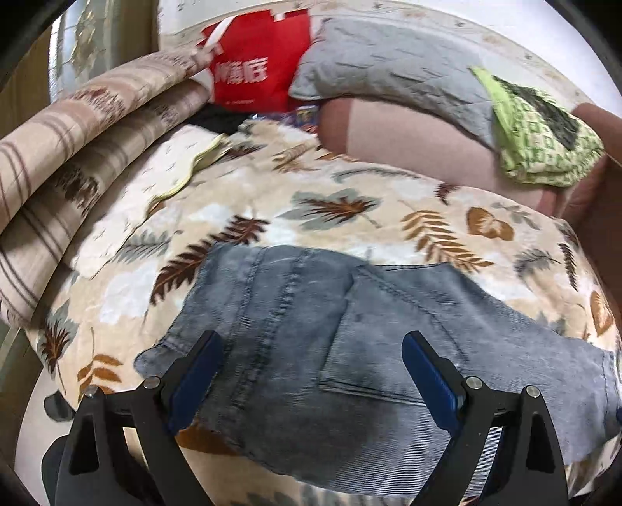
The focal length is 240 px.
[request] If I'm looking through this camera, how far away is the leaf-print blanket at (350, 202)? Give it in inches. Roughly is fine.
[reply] Its depth is about 15 in.
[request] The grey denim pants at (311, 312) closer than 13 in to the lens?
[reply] Yes
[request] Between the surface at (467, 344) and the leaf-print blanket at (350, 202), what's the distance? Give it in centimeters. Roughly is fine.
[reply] 27 cm or so.
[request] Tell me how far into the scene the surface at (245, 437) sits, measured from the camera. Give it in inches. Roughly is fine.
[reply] Roughly 5 in.
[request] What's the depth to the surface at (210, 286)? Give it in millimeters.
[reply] That's 208 mm.
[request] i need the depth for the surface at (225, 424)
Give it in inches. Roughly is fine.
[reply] Close to 5 in.
